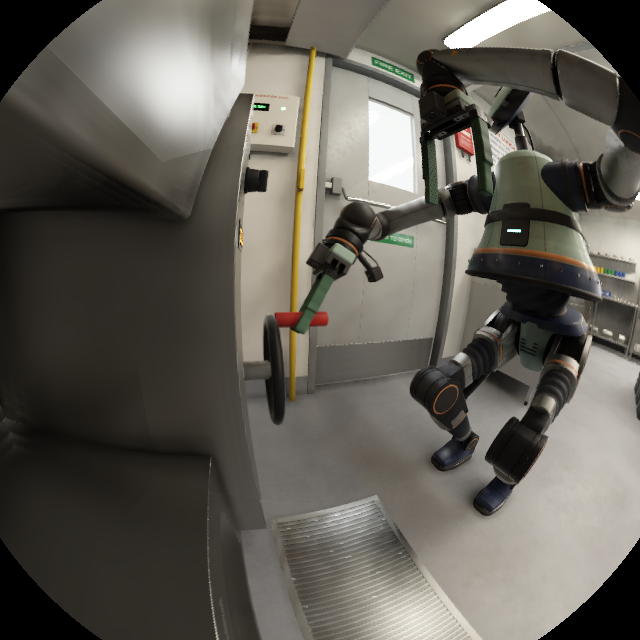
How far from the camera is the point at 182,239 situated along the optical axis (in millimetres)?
213

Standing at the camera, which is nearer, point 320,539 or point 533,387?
point 320,539

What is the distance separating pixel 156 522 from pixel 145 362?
202mm

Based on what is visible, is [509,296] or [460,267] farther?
[460,267]

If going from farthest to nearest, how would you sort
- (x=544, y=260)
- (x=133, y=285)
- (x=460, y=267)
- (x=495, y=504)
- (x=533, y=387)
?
(x=460, y=267), (x=533, y=387), (x=495, y=504), (x=544, y=260), (x=133, y=285)

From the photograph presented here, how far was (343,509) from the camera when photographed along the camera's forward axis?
1.746 ft

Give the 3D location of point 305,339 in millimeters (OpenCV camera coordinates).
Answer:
(-70, 95, 1130)

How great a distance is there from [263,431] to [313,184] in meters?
1.114

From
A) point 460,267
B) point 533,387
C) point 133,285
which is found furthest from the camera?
point 460,267

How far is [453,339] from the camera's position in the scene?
1464 millimetres

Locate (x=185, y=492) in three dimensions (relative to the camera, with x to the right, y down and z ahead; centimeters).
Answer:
(-17.3, 22.2, 20.7)

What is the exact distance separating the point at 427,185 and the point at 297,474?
2.789 feet

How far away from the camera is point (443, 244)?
1.319 meters

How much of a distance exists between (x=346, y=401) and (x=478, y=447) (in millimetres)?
697

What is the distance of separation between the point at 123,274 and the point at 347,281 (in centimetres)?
106.3

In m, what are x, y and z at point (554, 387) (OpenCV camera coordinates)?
(0.522, 0.150, 0.315)

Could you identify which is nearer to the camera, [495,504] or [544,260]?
[544,260]

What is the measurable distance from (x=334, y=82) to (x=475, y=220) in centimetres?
130.0

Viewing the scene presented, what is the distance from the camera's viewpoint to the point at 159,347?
0.232 meters

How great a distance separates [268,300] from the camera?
1.031 m

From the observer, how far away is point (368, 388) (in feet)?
4.218

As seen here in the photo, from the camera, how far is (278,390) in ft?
0.951

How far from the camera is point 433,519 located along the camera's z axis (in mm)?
460
